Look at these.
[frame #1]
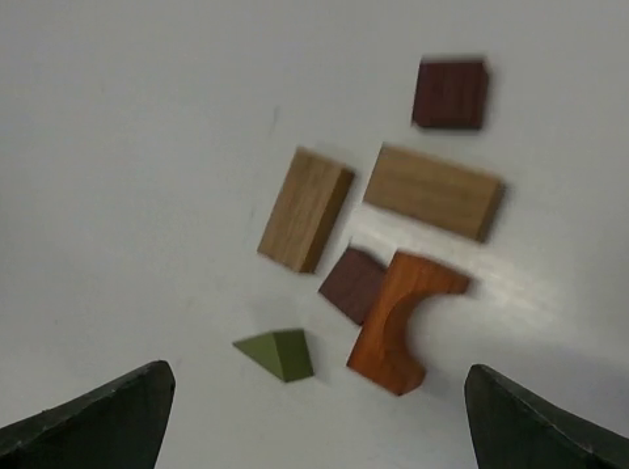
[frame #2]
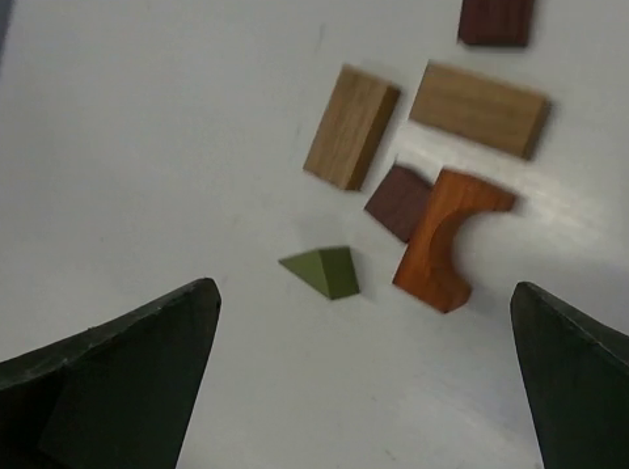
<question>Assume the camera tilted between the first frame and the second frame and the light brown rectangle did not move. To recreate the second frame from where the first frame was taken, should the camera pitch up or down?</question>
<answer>down</answer>
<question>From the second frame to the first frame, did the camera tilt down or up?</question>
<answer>up</answer>
